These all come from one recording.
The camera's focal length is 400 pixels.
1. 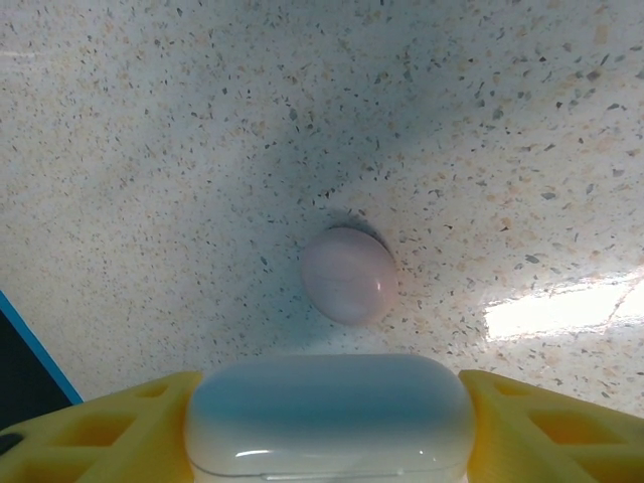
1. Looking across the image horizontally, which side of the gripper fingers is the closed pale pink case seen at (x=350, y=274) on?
right
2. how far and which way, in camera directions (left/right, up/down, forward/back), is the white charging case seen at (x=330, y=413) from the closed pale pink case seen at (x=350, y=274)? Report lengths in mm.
11 to the left, 17 down, 104 back
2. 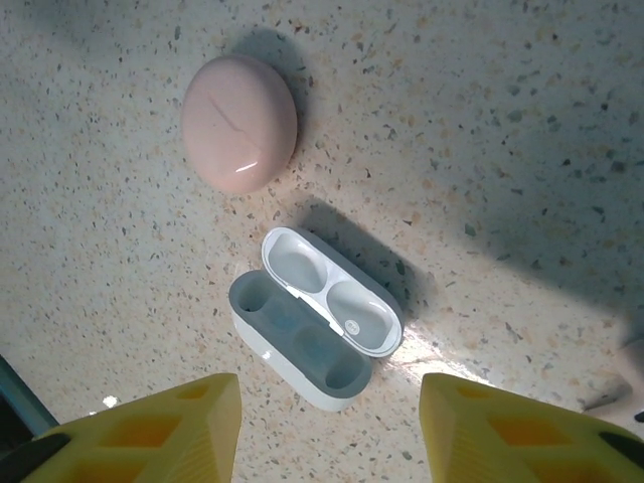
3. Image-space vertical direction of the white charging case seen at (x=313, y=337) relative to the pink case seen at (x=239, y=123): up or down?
down
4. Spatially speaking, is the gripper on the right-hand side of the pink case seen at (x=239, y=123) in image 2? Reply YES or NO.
YES
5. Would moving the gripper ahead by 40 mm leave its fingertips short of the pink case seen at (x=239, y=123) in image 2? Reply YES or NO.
YES
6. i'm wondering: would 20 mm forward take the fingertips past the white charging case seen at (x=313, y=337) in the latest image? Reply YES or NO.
NO
